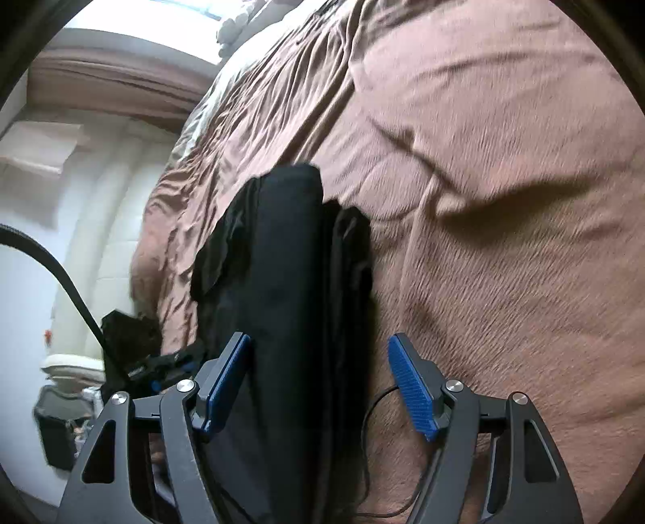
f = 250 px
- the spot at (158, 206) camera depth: 924 mm
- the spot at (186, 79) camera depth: 1055 mm
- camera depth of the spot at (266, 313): 132 mm
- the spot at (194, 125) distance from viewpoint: 938 mm
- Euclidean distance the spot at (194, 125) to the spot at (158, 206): 419 mm
